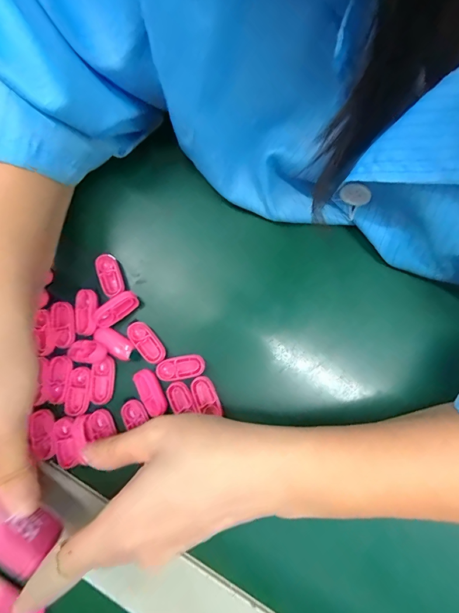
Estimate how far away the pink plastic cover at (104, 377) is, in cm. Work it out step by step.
Endpoints: (105, 357), (105, 404)
Actual size ≈ 3.3 cm
Apparent size = 404 − 357 = 47 px
Focal length ≈ 340 px
Distance = focal length × actual size / apparent size = 340 × 3.3 / 47 = 23.9 cm
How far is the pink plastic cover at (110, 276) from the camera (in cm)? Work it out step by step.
Endpoints: (102, 254), (116, 294)
Actual size ≈ 3.2 cm
Apparent size = √((116 − 102)² + (294 − 254)²) = 42 px
Distance = focal length × actual size / apparent size = 340 × 3.2 / 42 = 25.9 cm
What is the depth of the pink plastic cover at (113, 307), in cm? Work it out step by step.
Endpoints: (94, 323), (136, 295)
Actual size ≈ 3.7 cm
Apparent size = √((136 − 94)² + (323 − 295)²) = 50 px
Distance = focal length × actual size / apparent size = 340 × 3.7 / 50 = 25.2 cm
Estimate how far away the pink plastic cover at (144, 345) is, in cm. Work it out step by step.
Endpoints: (131, 323), (161, 361)
Actual size ≈ 3.5 cm
Apparent size = √((161 − 131)² + (361 − 323)²) = 48 px
Distance = focal length × actual size / apparent size = 340 × 3.5 / 48 = 24.8 cm
